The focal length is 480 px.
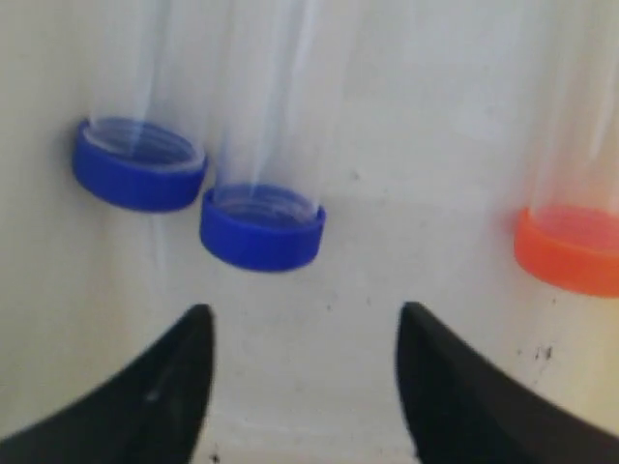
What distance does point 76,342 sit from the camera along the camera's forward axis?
0.15 meters

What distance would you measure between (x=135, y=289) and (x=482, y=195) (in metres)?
0.12

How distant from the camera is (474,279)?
15.2cm

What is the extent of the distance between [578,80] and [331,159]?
0.07 meters

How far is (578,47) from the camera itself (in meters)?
0.12

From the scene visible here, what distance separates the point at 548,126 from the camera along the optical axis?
13.2cm

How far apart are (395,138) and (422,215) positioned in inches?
1.00

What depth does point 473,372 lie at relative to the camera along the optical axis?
0.277 feet

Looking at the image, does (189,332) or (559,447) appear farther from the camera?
(189,332)

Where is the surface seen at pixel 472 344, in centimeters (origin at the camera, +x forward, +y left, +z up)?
(16.2, -5.5, -4.5)

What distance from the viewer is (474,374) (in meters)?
0.08

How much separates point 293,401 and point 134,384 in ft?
0.36

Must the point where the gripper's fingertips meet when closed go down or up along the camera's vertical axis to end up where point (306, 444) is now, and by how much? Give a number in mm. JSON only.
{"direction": "down", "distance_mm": 58}

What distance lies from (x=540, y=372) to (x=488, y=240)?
0.05 meters

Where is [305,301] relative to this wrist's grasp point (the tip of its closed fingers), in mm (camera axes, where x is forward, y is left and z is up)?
(42, 0, 2)

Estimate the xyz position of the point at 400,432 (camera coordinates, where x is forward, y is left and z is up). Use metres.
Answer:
(0.178, -0.034, -0.082)

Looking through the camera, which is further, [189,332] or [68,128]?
[68,128]

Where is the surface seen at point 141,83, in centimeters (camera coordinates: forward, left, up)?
(13.9, 4.8, 3.7)

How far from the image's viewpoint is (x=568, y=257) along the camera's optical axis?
0.395ft

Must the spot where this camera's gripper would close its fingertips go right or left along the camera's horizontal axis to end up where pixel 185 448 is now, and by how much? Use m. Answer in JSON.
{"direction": "left", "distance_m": 0.024}

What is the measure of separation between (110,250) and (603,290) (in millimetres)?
142

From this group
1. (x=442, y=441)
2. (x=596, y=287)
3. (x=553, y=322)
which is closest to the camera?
(x=442, y=441)

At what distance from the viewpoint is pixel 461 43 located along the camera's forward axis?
0.13m

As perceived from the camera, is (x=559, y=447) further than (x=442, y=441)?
No

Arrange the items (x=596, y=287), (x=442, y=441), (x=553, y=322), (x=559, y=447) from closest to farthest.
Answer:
(x=559, y=447), (x=442, y=441), (x=596, y=287), (x=553, y=322)

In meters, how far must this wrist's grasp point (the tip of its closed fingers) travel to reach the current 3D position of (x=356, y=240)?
0.04

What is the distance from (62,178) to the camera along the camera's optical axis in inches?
5.20
